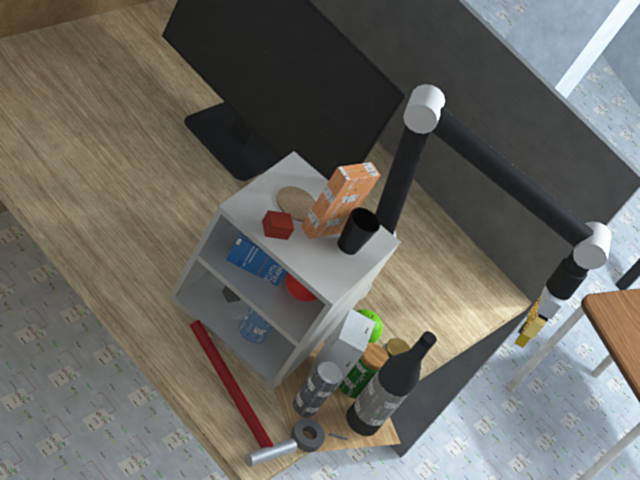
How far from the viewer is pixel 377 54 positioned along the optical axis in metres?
3.18

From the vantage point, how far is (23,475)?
305.2cm

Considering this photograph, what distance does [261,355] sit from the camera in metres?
2.61

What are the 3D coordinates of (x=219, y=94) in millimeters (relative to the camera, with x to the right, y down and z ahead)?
(-239, -346, 2996)

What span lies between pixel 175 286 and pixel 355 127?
535 millimetres

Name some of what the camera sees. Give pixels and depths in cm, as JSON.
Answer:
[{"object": "box", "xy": [340, 199], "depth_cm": 240.8}, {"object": "coaster", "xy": [295, 202], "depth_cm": 252.3}]

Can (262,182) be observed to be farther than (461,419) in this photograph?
No

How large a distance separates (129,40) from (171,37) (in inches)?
5.32

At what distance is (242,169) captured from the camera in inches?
116.59

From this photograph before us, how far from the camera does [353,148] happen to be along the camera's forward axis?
2.79 m

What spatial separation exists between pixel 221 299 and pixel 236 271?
14.8 cm

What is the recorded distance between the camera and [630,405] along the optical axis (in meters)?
4.16

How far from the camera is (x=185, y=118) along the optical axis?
2995 millimetres

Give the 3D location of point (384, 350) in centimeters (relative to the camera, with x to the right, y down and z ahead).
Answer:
(13.4, 22.9, 261.4)

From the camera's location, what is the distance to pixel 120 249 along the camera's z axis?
265.3cm

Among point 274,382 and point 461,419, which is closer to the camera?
point 274,382

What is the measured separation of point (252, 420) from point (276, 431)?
0.07 meters

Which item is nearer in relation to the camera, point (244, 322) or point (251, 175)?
point (244, 322)
